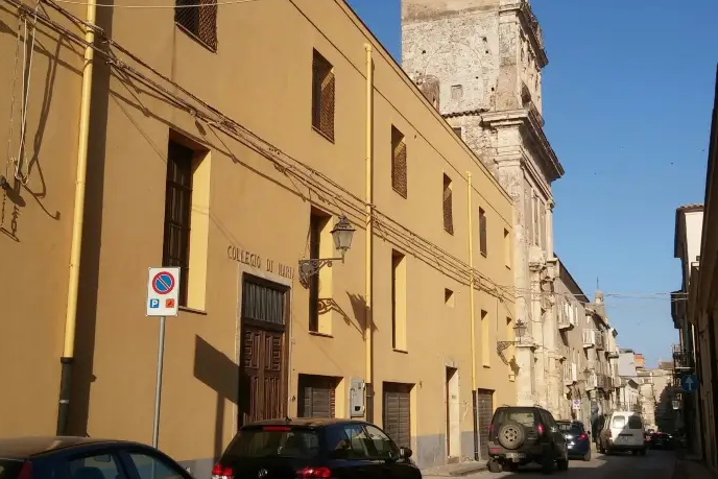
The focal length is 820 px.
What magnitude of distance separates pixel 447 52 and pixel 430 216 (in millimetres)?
17151

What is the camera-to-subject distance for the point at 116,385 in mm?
9840

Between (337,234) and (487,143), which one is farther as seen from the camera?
(487,143)

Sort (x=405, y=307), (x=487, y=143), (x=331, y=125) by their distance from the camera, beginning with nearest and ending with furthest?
(x=331, y=125) → (x=405, y=307) → (x=487, y=143)

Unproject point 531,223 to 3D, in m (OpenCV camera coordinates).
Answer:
(7.72, -0.70, 36.44)

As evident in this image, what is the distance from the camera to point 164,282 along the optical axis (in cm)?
884

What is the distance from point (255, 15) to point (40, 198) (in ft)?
20.2

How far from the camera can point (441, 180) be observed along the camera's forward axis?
24058mm

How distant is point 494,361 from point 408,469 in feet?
57.0

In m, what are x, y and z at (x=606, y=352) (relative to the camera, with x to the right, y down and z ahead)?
(22.81, 10.37, 74.80)

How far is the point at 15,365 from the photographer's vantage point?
27.7 ft

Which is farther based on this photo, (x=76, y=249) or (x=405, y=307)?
(x=405, y=307)

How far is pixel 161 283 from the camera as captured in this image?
8.85m

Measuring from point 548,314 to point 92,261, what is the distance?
31009 mm

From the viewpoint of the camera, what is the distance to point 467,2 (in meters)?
37.3

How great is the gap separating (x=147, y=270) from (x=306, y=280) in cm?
466

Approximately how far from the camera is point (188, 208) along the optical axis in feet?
39.6

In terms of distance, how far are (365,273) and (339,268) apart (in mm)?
1341

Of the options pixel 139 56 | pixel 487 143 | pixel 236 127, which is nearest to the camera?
pixel 139 56

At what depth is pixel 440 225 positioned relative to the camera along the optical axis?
23.6 m

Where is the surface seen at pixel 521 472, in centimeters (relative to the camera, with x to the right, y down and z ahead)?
(450, 646, 2261)

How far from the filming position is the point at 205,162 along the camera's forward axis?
40.2 ft

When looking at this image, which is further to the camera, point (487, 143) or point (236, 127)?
point (487, 143)
